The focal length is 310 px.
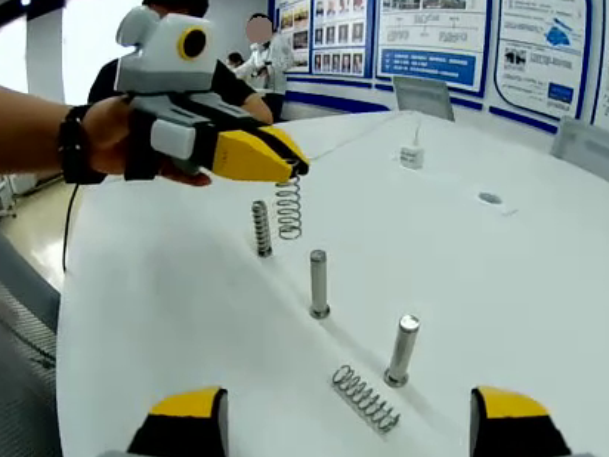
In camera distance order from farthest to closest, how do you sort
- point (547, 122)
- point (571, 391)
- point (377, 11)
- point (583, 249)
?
point (377, 11) → point (547, 122) → point (583, 249) → point (571, 391)

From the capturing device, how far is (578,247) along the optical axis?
11.94 inches

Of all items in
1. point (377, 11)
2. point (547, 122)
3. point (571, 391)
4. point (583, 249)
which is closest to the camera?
point (571, 391)

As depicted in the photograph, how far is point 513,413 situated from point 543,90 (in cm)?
221.7

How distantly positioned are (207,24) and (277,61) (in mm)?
2724

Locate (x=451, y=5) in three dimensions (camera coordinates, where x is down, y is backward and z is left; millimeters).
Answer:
(-1750, -1744, -1037)

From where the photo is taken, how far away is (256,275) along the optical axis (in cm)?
29.3

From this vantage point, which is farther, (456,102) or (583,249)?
(456,102)

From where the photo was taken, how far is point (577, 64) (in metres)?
1.140

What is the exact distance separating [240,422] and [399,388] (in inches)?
4.17

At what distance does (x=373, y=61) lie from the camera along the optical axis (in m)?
2.688

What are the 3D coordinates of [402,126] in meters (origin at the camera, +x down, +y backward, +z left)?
(-0.321, -0.897, -0.296)

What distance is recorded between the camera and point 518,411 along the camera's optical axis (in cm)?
6.0

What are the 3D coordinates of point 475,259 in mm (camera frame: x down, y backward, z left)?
(32, -296, -181)

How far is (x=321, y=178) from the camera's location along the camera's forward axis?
50.4 centimetres

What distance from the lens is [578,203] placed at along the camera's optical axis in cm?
42.8

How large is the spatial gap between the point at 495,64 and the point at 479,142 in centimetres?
151.7

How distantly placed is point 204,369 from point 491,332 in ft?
0.736

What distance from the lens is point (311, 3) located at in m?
3.145

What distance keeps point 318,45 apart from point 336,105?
32.73 inches

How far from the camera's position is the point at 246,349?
0.216 m

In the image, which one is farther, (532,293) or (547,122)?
(547,122)

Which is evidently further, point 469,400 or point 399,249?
point 399,249
